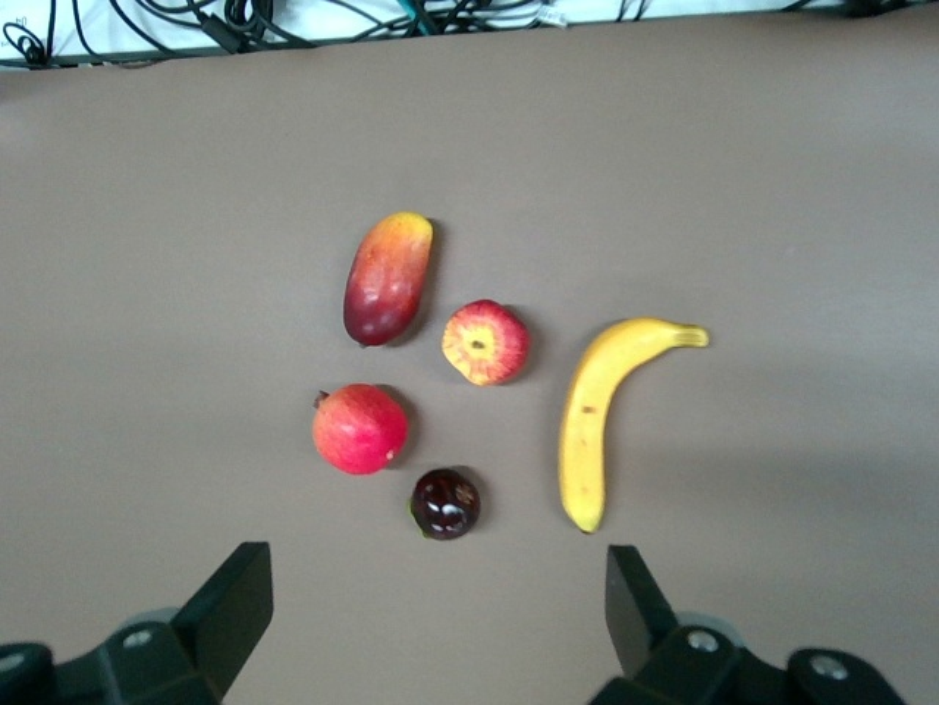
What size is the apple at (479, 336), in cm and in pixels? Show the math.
Actual size ≈ 7.0 cm
Edges: (455, 312), (517, 374)
Size in pixels = √((517 - 455)² + (374 - 312)²) = 88 px
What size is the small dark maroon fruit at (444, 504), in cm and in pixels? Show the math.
Actual size ≈ 5.9 cm
Edges: (444, 469), (444, 539)
Size in pixels = 539 - 469 = 70 px
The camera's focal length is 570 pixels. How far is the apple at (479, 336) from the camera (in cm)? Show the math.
Distance from the camera = focal length · actual size / size in pixels = 570 · 7.0 / 88 = 45.3 cm
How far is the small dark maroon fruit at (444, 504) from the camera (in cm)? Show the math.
Distance from the camera = focal length · actual size / size in pixels = 570 · 5.9 / 70 = 48.0 cm
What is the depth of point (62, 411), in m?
0.613
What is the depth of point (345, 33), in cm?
52.8
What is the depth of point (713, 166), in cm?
46.5
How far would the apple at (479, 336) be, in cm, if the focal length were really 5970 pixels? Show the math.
Distance from the camera = focal length · actual size / size in pixels = 5970 · 7.0 / 88 = 474.9 cm
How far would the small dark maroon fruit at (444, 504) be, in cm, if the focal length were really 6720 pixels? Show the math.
Distance from the camera = focal length · actual size / size in pixels = 6720 · 5.9 / 70 = 566.4 cm
